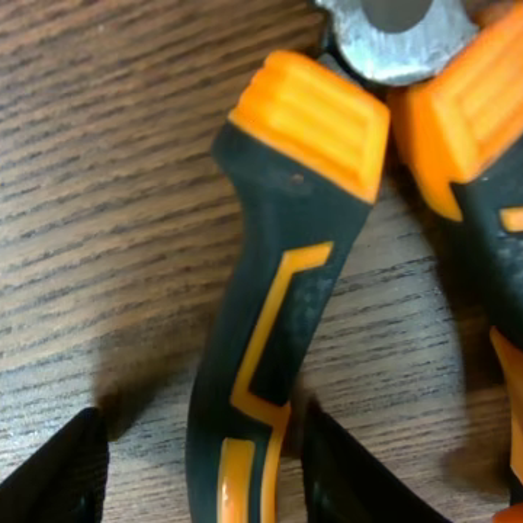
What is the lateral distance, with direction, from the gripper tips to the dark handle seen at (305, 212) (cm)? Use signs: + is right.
1.3
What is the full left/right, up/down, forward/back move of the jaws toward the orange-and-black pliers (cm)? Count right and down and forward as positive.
(3.4, -6.4, -1.4)
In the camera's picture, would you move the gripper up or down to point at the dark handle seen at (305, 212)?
up
